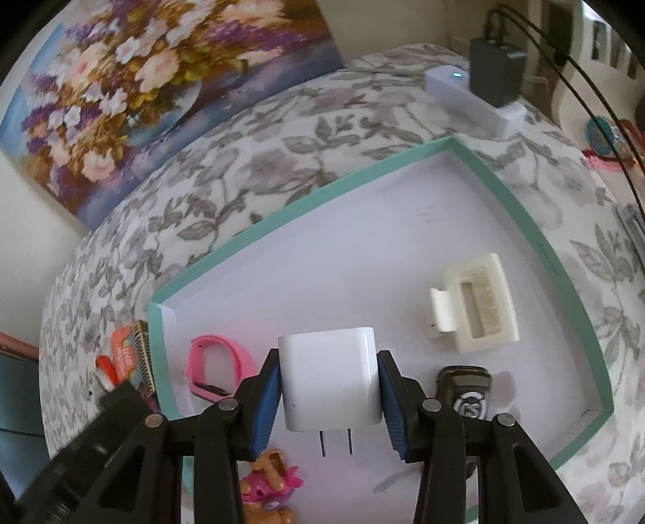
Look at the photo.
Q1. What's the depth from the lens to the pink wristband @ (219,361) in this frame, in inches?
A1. Looking through the camera, the pink wristband @ (219,361) is about 7.0 in away.

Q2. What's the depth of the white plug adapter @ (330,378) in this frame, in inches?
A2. Looking through the camera, the white plug adapter @ (330,378) is about 3.8 in away.

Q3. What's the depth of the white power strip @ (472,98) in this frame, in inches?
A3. Looking through the camera, the white power strip @ (472,98) is about 7.3 in away.

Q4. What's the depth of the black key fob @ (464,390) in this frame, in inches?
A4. Looking through the camera, the black key fob @ (464,390) is about 4.0 in away.

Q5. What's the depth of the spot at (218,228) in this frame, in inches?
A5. Looking through the camera, the spot at (218,228) is about 9.4 in away.

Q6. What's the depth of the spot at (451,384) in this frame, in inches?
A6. Looking through the camera, the spot at (451,384) is about 4.2 in away.

